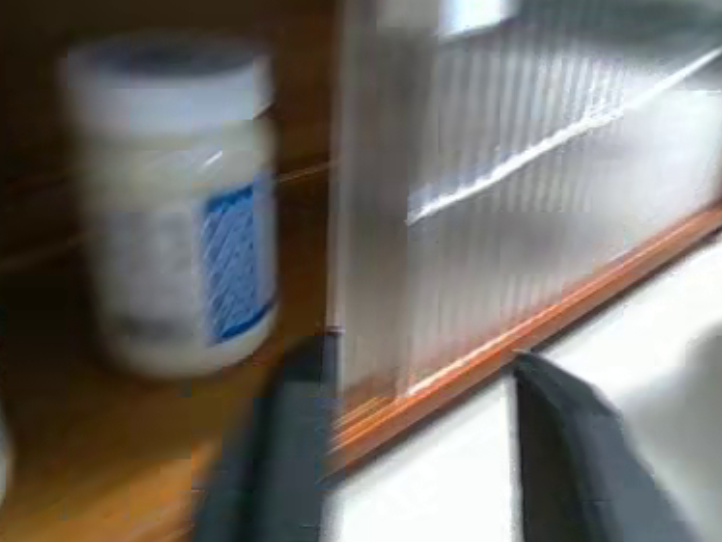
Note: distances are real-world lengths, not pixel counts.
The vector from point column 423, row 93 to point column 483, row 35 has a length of 2cm.
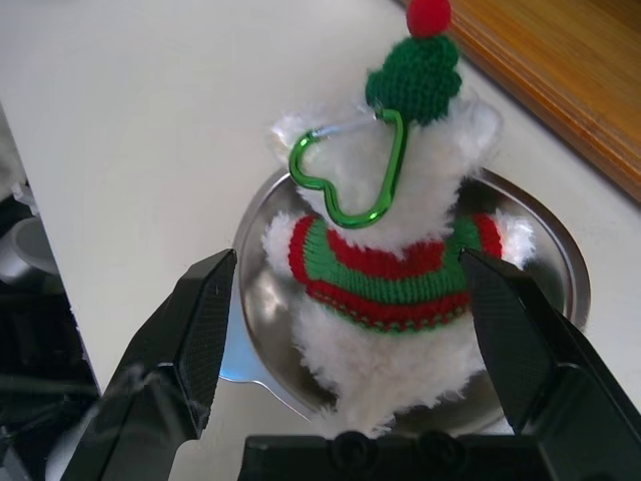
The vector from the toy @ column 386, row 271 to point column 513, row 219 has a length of 6cm.
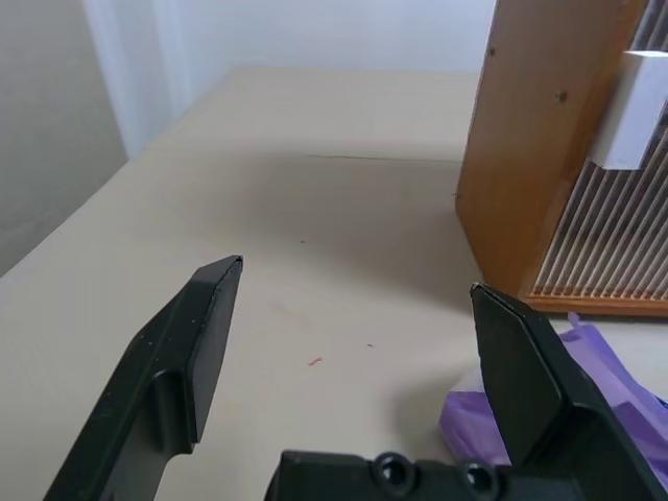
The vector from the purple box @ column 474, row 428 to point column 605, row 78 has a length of 14cm.
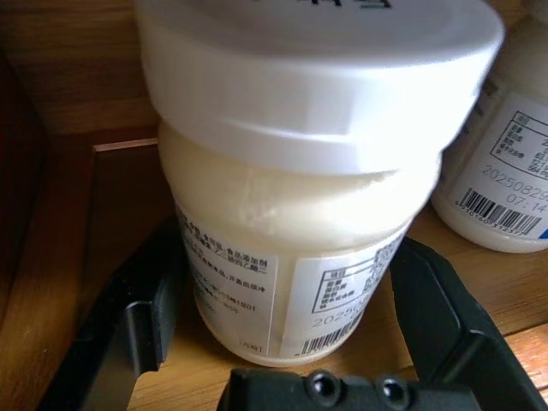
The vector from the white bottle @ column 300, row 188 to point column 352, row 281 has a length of 3cm.
